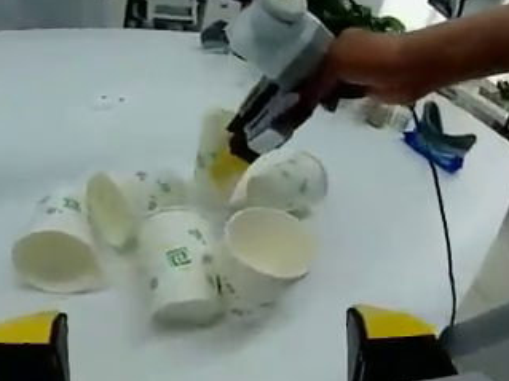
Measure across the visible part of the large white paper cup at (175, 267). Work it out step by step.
Real span ≈ 5.5 cm
Opposite edges: (145, 272), (213, 263)
Span in the image = √((213 - 145)² + (272 - 263)²) = 69 px
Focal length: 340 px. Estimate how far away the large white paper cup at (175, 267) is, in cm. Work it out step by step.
Distance = focal length × real span / span in the image = 340 × 5.5 / 69 = 27.1 cm
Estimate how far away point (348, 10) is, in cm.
76.1
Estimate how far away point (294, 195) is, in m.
0.39
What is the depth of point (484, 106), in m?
2.62
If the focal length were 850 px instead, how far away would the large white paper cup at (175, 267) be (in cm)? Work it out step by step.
Distance = focal length × real span / span in the image = 850 × 5.5 / 69 = 67.8 cm
